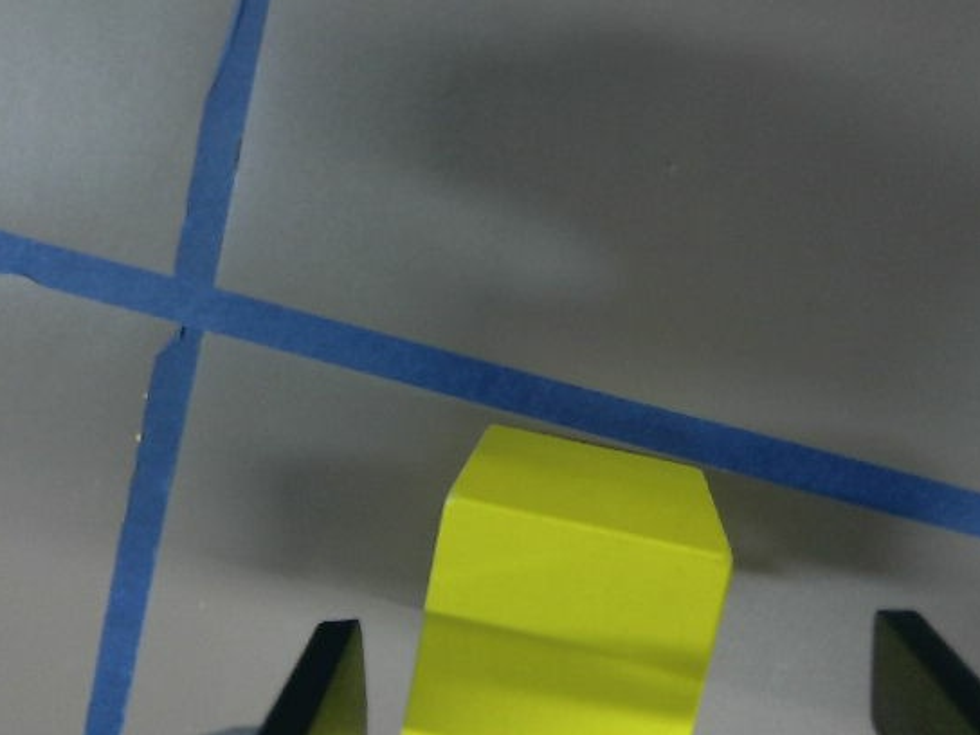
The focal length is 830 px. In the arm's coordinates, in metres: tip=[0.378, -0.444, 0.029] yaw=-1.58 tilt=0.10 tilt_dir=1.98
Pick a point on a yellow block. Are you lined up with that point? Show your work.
Yellow block: pixel (570, 611)
Going straight down, the gripper lands at: (611, 633)
Error right in the image ≈ -0.006 m
Error up in the image ≈ 0.015 m
Image right, in the arm's axes = (cos(yaw), sin(yaw)) = (cos(-1.58), sin(-1.58)) = (-0.009, -1.000)
Image up, in the arm's axes = (-sin(yaw), cos(yaw)) = (1.000, -0.009)
Move = error right · image right + error up · image up = -0.006 · (-0.009, -1.000) + 0.015 · (1.000, -0.009) = (0.015, 0.006) m
Target = tip + move = (0.378, -0.444) + (0.015, 0.006) = (0.393, -0.438) m
Length of the move = √(0.015² + 0.006²) = 0.016 m
Lined up (within 0.02 m)? 0.016 < 0.02, so yes
